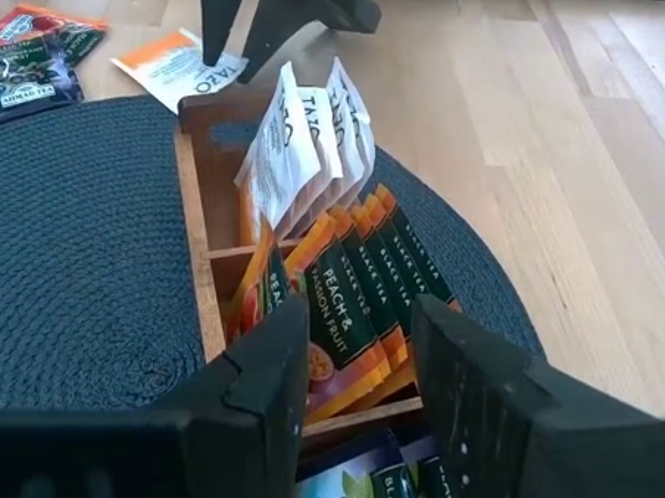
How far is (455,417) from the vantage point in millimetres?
82

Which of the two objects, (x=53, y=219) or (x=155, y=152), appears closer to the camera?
(x=53, y=219)

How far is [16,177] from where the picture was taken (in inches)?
10.67

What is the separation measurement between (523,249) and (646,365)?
0.278ft

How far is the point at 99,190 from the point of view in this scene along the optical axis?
0.891 feet

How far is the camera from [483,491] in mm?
73

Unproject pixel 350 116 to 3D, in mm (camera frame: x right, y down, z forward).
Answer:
(8, -57, 207)

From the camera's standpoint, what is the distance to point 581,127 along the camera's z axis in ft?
1.16

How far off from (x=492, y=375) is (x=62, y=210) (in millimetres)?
261

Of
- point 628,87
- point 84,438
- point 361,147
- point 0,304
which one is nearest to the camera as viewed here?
point 84,438

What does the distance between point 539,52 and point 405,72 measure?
0.13 meters

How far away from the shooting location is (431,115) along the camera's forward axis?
13.60 inches

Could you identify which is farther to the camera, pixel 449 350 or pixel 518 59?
pixel 518 59

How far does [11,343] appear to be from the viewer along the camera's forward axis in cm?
21.5

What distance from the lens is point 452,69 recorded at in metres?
0.38

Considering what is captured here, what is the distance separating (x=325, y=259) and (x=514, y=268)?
137 mm

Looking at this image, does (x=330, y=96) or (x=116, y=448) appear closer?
(x=116, y=448)

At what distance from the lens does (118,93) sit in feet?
1.07

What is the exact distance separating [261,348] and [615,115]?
38.7cm

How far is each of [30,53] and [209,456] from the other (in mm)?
390

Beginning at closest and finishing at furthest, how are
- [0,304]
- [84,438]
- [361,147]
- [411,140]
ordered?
1. [84,438]
2. [361,147]
3. [0,304]
4. [411,140]

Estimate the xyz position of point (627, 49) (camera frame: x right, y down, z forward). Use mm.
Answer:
(261, -177, 427)

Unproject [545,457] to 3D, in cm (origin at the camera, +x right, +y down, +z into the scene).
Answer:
(2.5, 2.5, 5.7)
